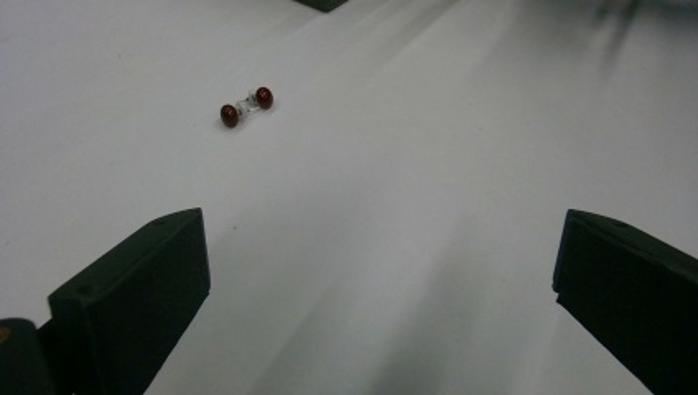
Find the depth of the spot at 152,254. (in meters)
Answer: 0.066
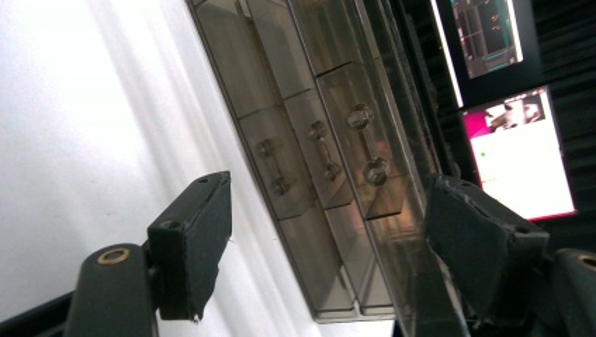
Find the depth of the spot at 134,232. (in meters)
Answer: 0.120
